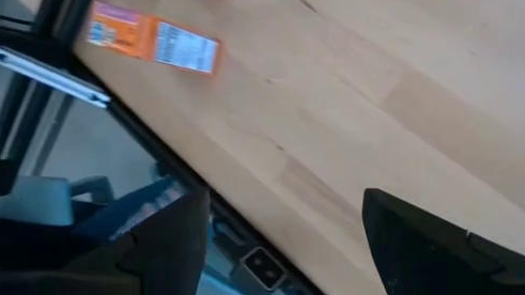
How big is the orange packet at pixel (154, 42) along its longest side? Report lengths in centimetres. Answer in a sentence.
The object referred to as the orange packet at pixel (154, 42) is roughly 13.1 centimetres long.
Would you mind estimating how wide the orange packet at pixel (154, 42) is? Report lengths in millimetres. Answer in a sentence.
The span of the orange packet at pixel (154, 42) from edge to edge is 39 millimetres.
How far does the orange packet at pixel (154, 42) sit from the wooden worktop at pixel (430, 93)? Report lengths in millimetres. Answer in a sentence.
The wooden worktop at pixel (430, 93) and the orange packet at pixel (154, 42) sit about 255 millimetres from each other.
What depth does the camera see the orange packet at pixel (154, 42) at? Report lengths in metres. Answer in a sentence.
Seen from the camera, the orange packet at pixel (154, 42) lies at a depth of 0.313 metres.
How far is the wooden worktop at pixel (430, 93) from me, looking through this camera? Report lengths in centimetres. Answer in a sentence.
Looking through the camera, the wooden worktop at pixel (430, 93) is about 31.6 centimetres away.
